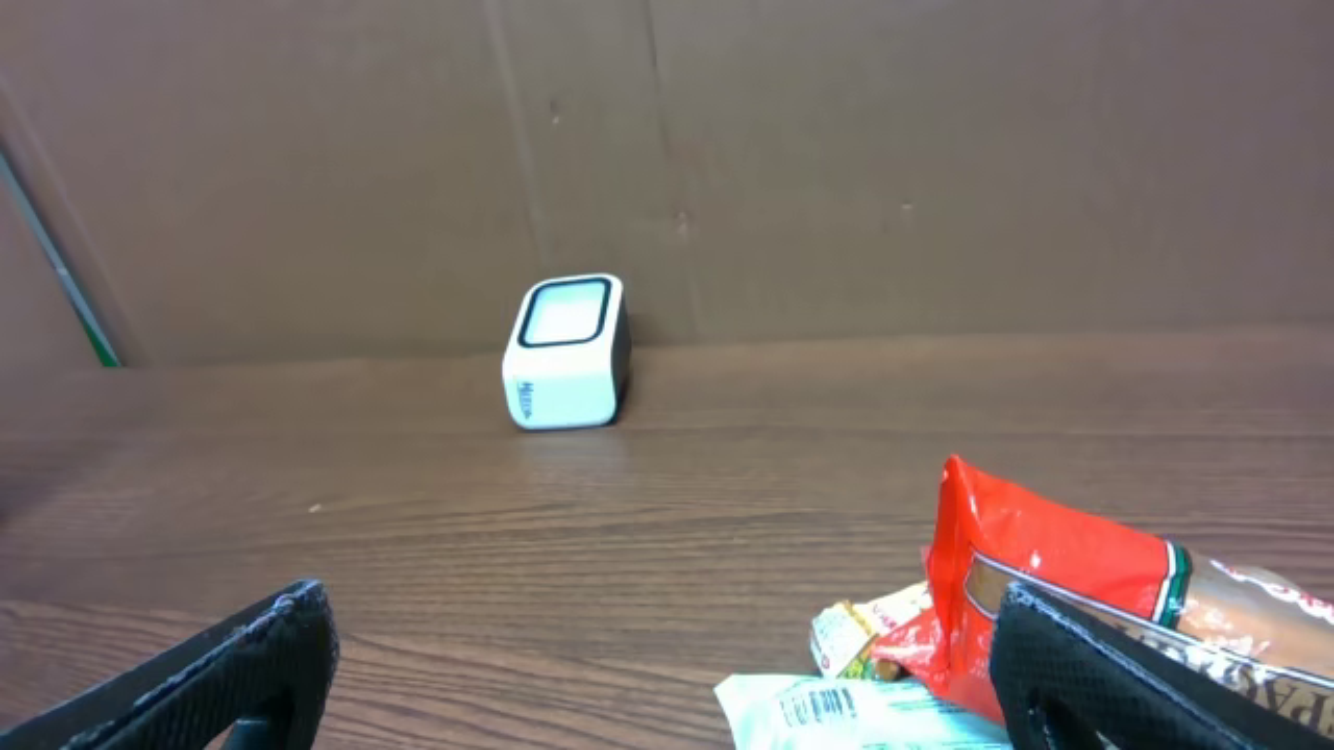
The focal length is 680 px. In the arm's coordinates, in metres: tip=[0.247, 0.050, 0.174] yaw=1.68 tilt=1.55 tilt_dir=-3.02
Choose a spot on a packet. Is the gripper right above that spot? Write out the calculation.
Packet: at (1216, 613)
Going straight down, the gripper lands: below the picture
Offset right in the picture ~ 0.137 m
Offset up in the picture ~ 0.063 m
Picture right, in the arm's axes = (cos(yaw), sin(yaw)) = (cos(1.68), sin(1.68)) = (-0.109, 0.994)
Picture up, in the arm's axes = (-sin(yaw), cos(yaw)) = (-0.994, -0.109)
Move = offset right * picture right + offset up * picture up = 0.137 * (-0.109, 0.994) + 0.063 * (-0.994, -0.109) = (-0.078, 0.129) m
Target = tip + move = (0.247, 0.050) + (-0.078, 0.129) = (0.169, 0.179) m
Length of the move = sqrt((-0.078)**2 + 0.129**2) = 0.151 m
Lined up (within 0.02 m)? 0.151 >= 0.02, so no
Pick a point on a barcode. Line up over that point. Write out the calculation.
Barcode: at (818, 707)
Going straight down, the gripper lands: below the picture
Offset right in the picture ~ 0.031 m
Offset up in the picture ~ 0.076 m
Picture right, in the arm's axes = (cos(yaw), sin(yaw)) = (cos(1.68), sin(1.68)) = (-0.109, 0.994)
Picture up, in the arm's axes = (-sin(yaw), cos(yaw)) = (-0.994, -0.109)
Move = offset right * picture right + offset up * picture up = 0.031 * (-0.109, 0.994) + 0.076 * (-0.994, -0.109) = (-0.079, 0.023) m
Target = tip + move = (0.247, 0.050) + (-0.079, 0.023) = (0.168, 0.073) m
Length of the move = sqrt((-0.079)**2 + 0.023**2) = 0.082 m
Lined up already (within 0.02 m)? 0.082 >= 0.02, so no
